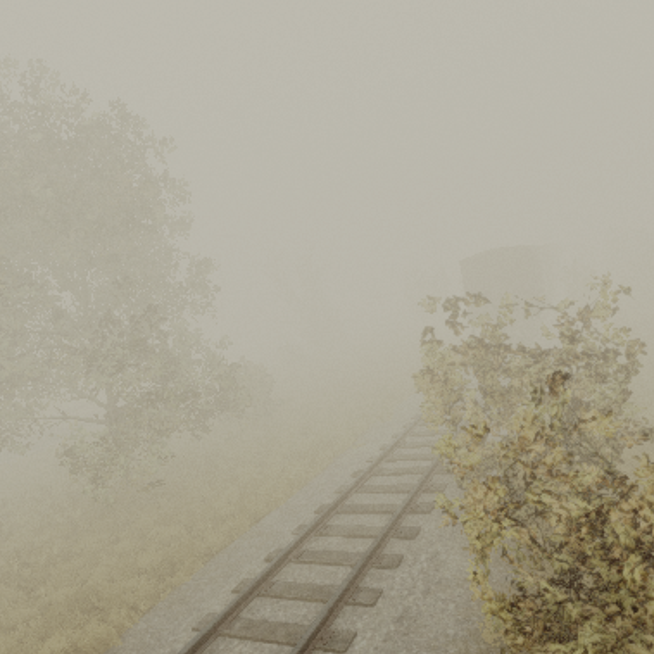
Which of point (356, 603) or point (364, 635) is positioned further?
point (356, 603)

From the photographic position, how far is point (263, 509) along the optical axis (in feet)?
43.2

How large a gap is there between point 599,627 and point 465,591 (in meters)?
3.95

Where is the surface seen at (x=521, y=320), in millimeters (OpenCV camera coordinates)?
(9984, -204, 29769)

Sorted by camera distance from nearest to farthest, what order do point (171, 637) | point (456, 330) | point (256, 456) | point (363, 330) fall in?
point (171, 637) → point (456, 330) → point (256, 456) → point (363, 330)

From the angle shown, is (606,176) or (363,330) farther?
(606,176)

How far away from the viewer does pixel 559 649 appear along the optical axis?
4.43 metres

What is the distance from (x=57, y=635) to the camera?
8.24 meters

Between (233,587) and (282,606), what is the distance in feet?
3.99

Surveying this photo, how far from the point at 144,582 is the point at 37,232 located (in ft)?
32.9

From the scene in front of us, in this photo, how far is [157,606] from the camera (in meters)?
9.16

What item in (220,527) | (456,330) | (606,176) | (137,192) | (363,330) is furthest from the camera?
(606,176)

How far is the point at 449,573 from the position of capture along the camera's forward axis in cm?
846

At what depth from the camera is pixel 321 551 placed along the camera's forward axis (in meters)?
9.51

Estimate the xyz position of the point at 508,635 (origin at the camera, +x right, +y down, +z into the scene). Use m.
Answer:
(1.52, 2.63, 4.63)

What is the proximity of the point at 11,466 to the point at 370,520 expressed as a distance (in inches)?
892

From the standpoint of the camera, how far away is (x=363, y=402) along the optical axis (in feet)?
76.6

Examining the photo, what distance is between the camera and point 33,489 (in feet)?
60.7

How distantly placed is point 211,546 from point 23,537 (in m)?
5.60

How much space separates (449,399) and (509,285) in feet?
71.2

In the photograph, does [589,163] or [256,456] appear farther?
[589,163]
